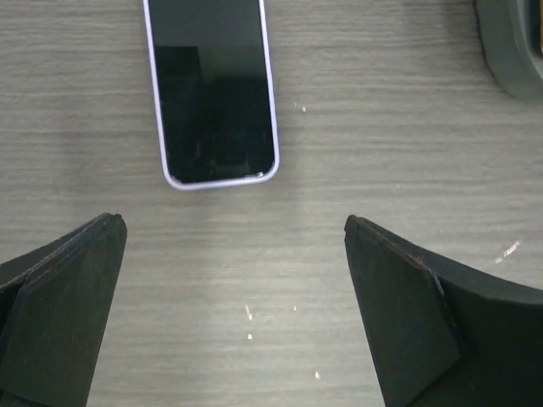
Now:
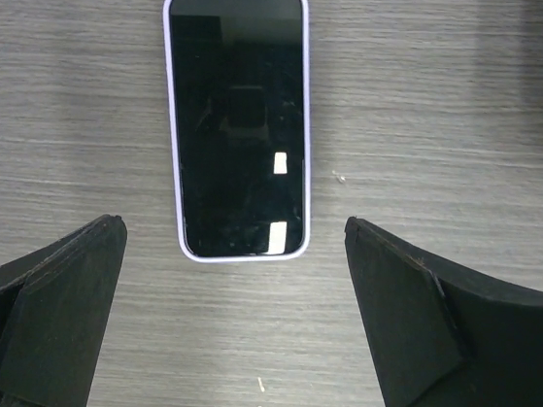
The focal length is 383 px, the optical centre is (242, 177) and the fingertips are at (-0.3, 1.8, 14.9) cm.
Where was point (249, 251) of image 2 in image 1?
[227, 176]
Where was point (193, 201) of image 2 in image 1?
[175, 134]
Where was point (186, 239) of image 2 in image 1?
[170, 170]
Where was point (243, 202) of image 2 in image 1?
[218, 129]
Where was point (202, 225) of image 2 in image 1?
[184, 155]
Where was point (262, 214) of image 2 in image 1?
[236, 141]
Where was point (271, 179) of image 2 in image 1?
[242, 109]
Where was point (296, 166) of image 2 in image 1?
[262, 97]
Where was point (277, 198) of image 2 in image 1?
[248, 126]
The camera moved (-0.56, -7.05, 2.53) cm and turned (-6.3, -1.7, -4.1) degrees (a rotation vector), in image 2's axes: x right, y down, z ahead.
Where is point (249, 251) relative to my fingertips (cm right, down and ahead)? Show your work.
Match in image 1: (227, 176)
Lens distortion: small
With the camera's turn undone = (227, 176) rotated by (6.3, 1.7, 4.1) degrees = (240, 133)
Disparity in y = 133 − 251 = -118 px
Pixels from centre = 133 − 177 = -44 px
Depth = (focal length × move down − pixels from centre × move ahead) / disparity = (383 × (-7.05) − (-44) × 2.53) / (-118) = (-2700.15 − (-111.32)) / (-118) = -2588.83 / (-118) = 21.9 cm
Right of the camera = (x − centre x) × depth / focal length = (249 − 242) × 21.9 / 383 = 0.4 cm
Down from the camera = (y − centre y) × depth / focal length = (251 − 177) × 21.9 / 383 = 4.2 cm
Offset = (right, down, depth) − fingertips = (0.4, 4.2, 21.9) − (-0.3, 1.8, 14.9) = (0.7, 2.4, 7.0) cm
Between the fingers? no
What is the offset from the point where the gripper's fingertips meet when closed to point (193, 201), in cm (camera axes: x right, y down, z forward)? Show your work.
Match in image 1: (175, 134)
Lens distortion: small
With the camera's turn undone = (175, 134) rotated by (6.3, 1.7, 4.1) degrees = (190, 87)
Disparity in y = 87 − 201 = -114 px
Pixels from centre = 87 − 177 = -90 px
Depth = (focal length × move down − pixels from centre × move ahead) / disparity = (383 × (-7.05) − (-90) × 2.53) / (-114) = (-2700.15 − (-227.7)) / (-114) = -2472.45 / (-114) = 21.7 cm
Right of the camera = (x − centre x) × depth / focal length = (193 − 242) × 21.7 / 383 = -2.8 cm
Down from the camera = (y − centre y) × depth / focal length = (201 − 177) × 21.7 / 383 = 1.4 cm
Offset = (right, down, depth) − fingertips = (-2.8, 1.4, 21.7) − (-0.3, 1.8, 14.9) = (-2.5, -0.4, 6.8) cm
Between the fingers? no
